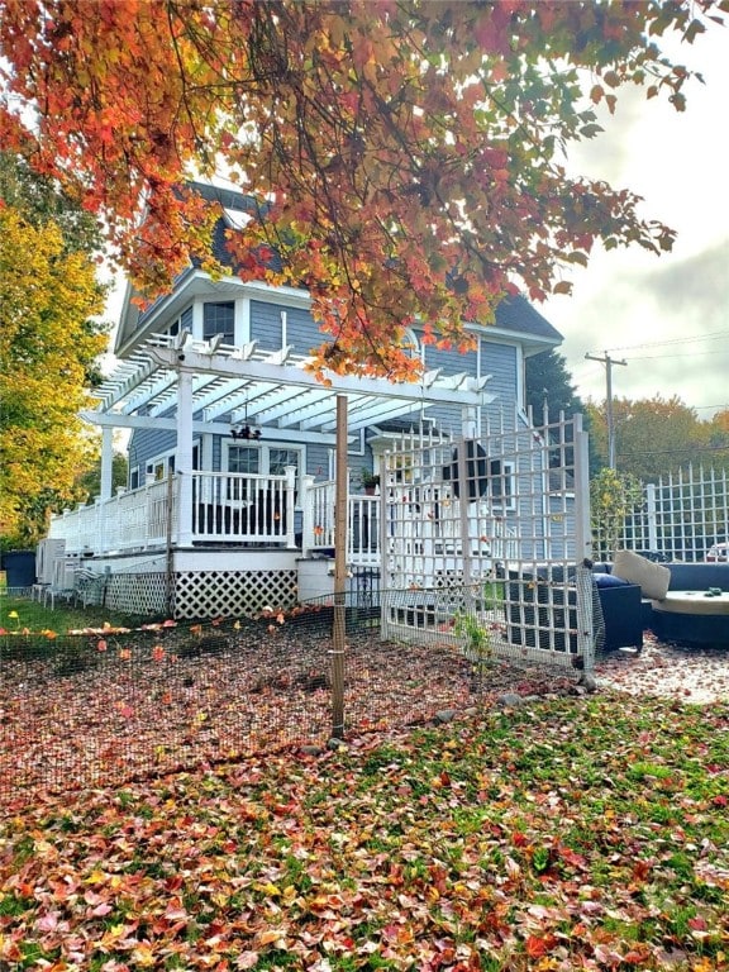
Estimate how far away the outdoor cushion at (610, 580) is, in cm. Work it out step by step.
Opposite edges: (594, 582), (629, 582)
Real size ≈ 37.1 cm
Size in the image = 629 - 594 = 35 px
Focal length ≈ 670 px
Distance = focal length * real size / size in the image = 670 * 37.1 / 35 = 710.2 cm
